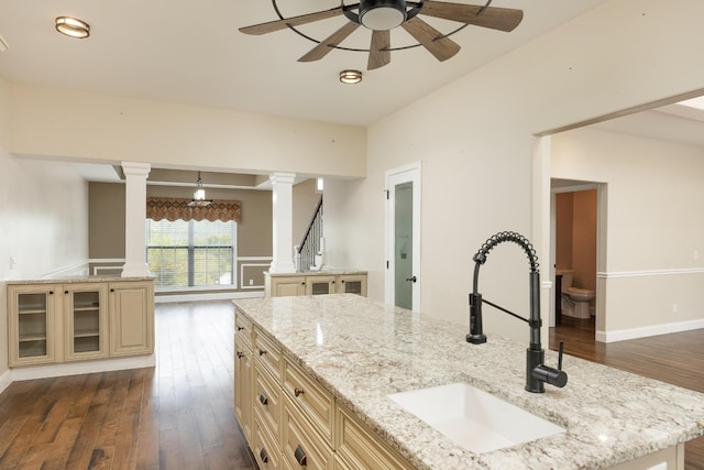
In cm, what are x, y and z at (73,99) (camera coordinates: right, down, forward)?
(-270, -131, 400)

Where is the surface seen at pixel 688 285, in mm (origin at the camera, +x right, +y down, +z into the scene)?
(4793, 722, 5887)

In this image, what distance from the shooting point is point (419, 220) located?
4188 millimetres

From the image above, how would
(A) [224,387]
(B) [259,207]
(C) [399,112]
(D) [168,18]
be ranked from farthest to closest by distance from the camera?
1. (B) [259,207]
2. (C) [399,112]
3. (A) [224,387]
4. (D) [168,18]

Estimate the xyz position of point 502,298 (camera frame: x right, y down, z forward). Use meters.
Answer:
(1.15, 0.49, 3.15)

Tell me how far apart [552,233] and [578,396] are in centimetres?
572

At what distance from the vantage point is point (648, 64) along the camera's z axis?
2.23m

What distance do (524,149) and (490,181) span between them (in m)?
0.39

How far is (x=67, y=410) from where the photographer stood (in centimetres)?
326

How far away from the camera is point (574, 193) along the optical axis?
25.1ft

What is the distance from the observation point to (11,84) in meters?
3.79

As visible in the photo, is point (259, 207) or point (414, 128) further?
point (259, 207)

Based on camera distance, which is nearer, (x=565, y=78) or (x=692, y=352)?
(x=565, y=78)

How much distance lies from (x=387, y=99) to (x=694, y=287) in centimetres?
533

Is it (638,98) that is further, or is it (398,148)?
(398,148)

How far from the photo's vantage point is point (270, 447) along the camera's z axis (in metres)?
2.05

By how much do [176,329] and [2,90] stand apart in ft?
12.0

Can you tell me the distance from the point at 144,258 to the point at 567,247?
7032 mm

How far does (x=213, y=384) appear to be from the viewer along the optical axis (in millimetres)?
3828

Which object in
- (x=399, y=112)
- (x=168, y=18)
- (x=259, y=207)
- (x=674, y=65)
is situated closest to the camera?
(x=674, y=65)

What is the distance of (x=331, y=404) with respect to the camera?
52.6 inches

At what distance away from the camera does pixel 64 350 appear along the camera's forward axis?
403cm

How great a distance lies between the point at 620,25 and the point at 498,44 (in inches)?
31.5
